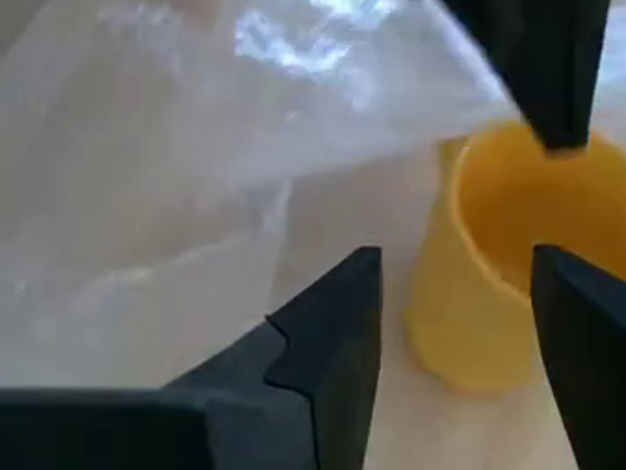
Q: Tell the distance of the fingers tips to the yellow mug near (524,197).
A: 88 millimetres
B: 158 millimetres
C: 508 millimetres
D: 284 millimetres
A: B
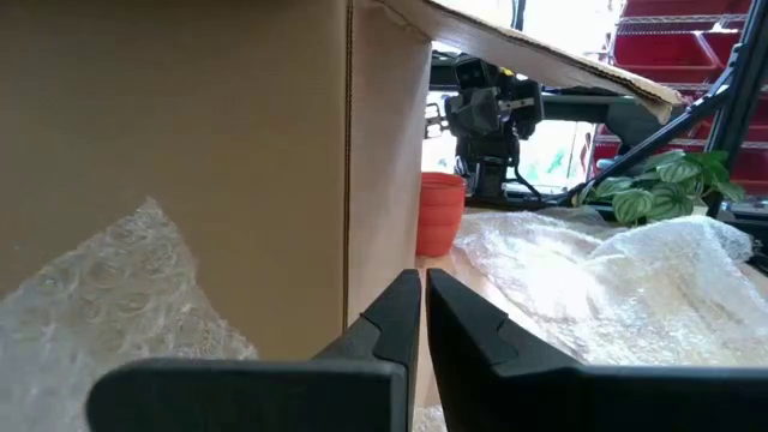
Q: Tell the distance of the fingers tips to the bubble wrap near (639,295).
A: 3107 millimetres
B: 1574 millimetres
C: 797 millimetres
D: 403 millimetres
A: D
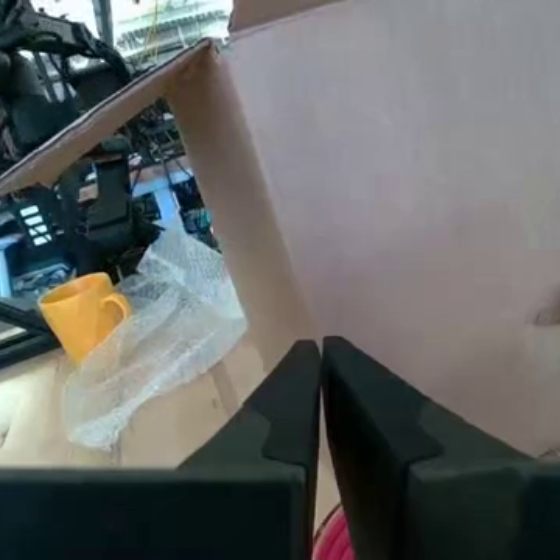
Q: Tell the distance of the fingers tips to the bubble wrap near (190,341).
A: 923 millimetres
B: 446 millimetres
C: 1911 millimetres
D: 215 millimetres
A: B
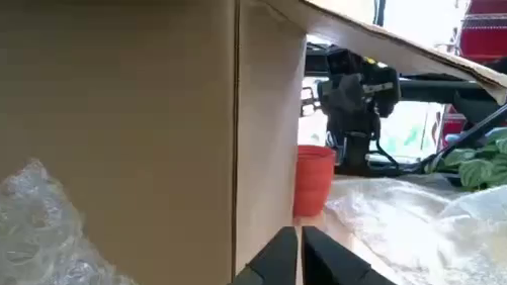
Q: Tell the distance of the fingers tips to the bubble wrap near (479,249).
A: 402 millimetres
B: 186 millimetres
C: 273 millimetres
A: A
